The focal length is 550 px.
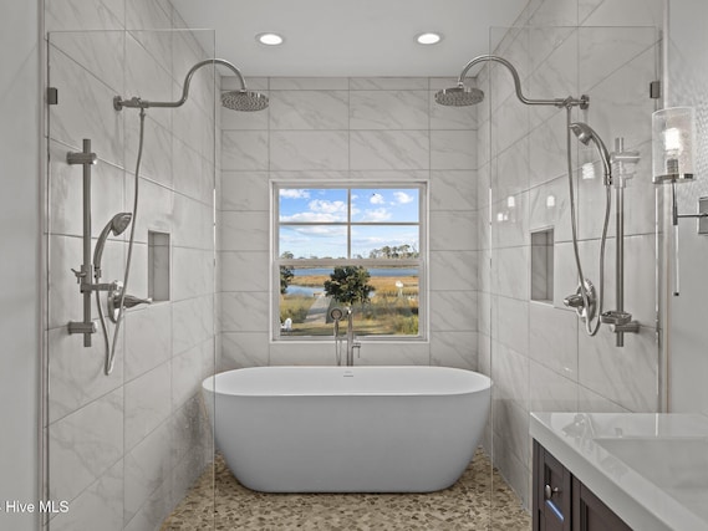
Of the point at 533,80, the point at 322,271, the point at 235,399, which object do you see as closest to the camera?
the point at 533,80

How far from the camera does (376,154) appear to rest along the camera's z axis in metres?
4.52

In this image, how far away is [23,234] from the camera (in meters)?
1.94

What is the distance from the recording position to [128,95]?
80.9 inches

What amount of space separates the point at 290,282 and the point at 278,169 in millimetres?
949

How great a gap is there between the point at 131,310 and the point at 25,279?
0.37 m

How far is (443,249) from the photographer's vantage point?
4.54 meters

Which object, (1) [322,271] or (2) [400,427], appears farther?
(1) [322,271]

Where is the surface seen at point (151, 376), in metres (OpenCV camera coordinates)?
(-0.78, 0.43, 2.14)

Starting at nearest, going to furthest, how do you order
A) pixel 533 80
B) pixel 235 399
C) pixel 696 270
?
pixel 696 270
pixel 533 80
pixel 235 399

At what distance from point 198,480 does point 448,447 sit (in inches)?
66.5

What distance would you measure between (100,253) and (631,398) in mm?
2017

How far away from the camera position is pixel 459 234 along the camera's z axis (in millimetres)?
4540

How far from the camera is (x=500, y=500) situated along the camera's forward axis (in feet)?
7.79

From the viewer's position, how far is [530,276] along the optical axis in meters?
2.21

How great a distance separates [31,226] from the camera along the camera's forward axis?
6.50 ft

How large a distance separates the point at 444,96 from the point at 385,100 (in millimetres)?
2308

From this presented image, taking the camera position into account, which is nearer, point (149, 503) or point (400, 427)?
point (149, 503)

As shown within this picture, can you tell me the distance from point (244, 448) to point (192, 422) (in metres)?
1.18

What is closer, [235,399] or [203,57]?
[203,57]

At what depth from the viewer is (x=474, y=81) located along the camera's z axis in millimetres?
4446

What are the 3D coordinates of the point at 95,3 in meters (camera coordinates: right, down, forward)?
(-1.12, -1.13, 2.39)

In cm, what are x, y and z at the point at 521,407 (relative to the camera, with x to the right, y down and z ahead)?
(70, 59, 232)
